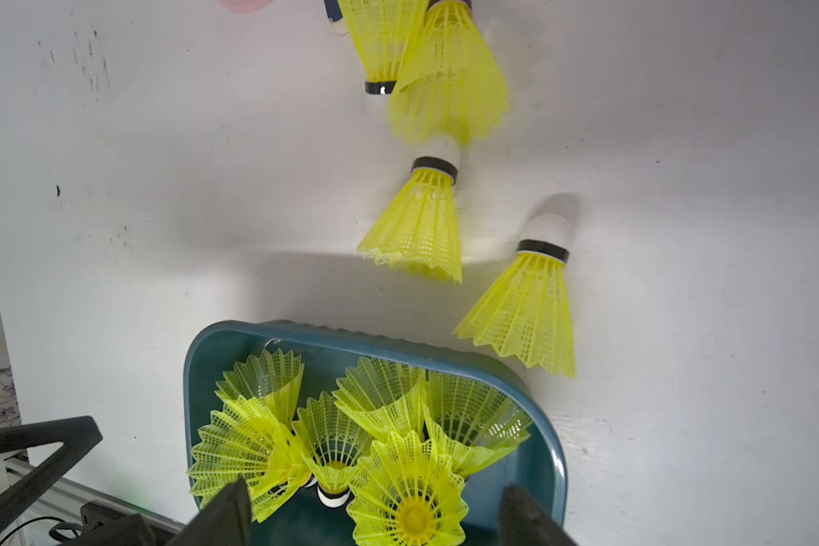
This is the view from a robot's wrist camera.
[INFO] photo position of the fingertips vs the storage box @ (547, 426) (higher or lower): lower
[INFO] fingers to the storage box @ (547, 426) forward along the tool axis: 55 mm
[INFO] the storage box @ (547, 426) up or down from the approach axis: down
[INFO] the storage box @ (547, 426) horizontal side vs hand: right
